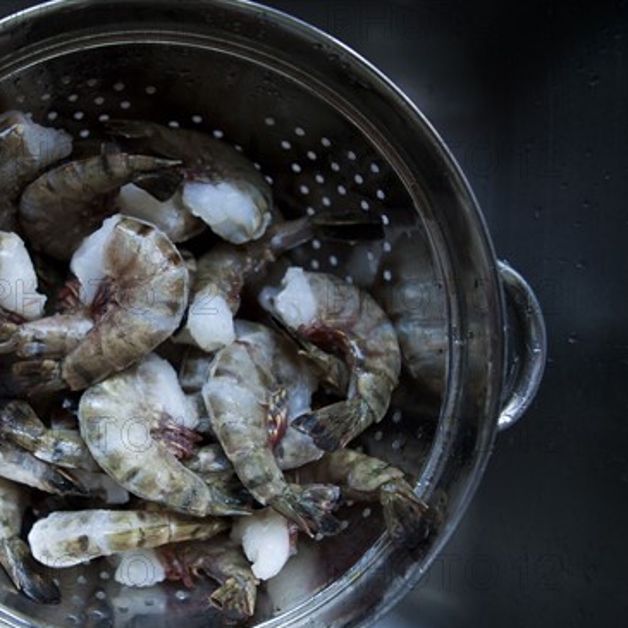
Q: Does the raw prawn at (262,424) fit in 6.6 cm of space side to side?
(a) No
(b) Yes
A: b
Q: I'd like to know the distance between the raw prawn at (262,424) and the pile of prawn at (143,360).
(a) 5.0 cm
(b) 1.5 cm
(c) 0.8 cm
(d) 2.7 cm
A: a
